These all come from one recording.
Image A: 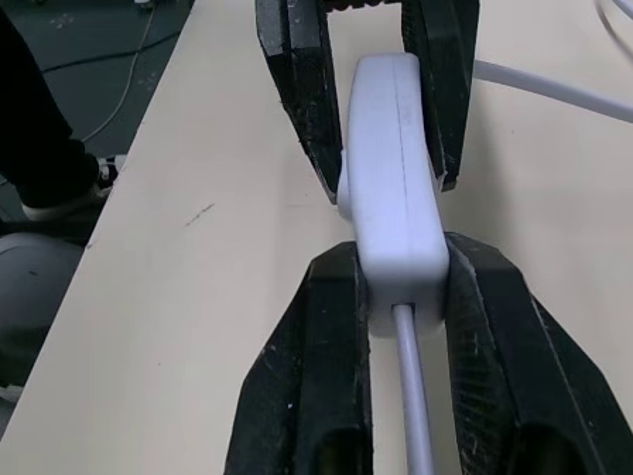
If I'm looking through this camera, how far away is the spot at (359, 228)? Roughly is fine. ~9 centimeters
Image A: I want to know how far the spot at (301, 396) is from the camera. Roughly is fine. ~6 centimeters
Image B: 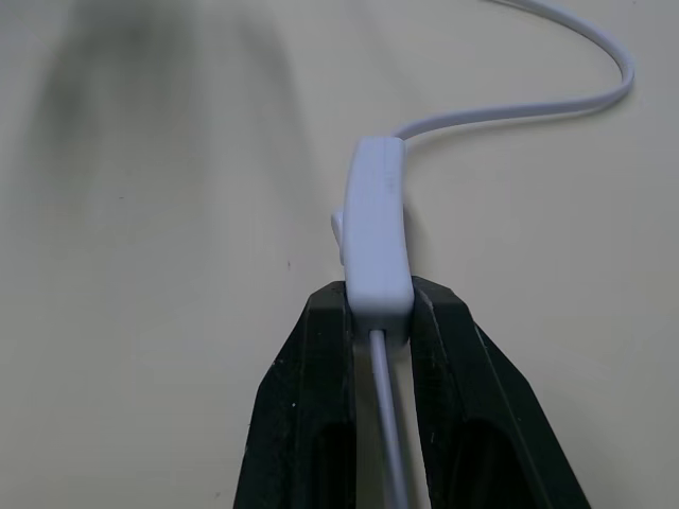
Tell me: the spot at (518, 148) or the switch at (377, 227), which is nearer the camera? The switch at (377, 227)
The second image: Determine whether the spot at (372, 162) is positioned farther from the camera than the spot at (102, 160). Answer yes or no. No
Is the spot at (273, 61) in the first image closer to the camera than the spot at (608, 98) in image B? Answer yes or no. Yes
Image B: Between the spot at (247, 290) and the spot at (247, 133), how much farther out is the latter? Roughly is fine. ~4 centimeters
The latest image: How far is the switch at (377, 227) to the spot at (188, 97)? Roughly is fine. ~13 centimeters
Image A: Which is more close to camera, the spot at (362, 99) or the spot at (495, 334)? The spot at (495, 334)
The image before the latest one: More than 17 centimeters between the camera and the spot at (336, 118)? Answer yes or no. No
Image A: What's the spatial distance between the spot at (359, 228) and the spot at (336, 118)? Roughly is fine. ~4 centimeters
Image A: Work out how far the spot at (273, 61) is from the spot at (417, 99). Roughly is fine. ~3 centimeters
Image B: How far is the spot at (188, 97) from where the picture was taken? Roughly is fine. ~18 centimeters
